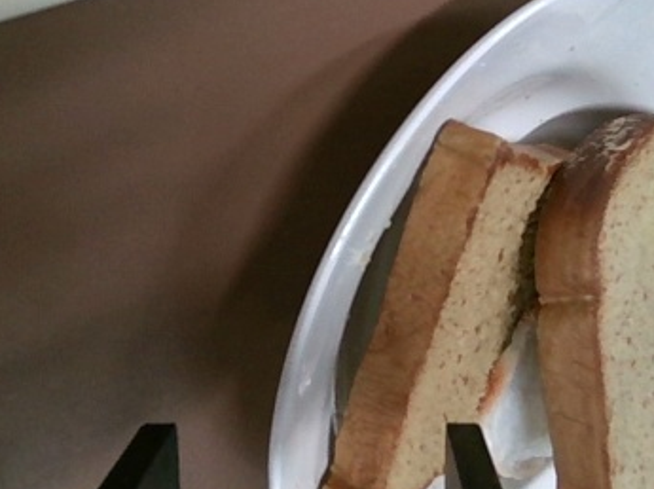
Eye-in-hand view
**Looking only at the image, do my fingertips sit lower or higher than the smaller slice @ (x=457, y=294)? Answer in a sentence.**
The fingertips are lower in the image.

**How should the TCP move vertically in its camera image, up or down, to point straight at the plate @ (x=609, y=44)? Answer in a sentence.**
I'd say up.

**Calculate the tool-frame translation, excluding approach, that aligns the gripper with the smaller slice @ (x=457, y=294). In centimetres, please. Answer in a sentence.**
It's 3.5 cm right and 3.2 cm up.

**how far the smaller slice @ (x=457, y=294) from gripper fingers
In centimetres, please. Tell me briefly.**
5.2 cm from the fingertips.

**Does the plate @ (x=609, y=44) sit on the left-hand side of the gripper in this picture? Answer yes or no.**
no

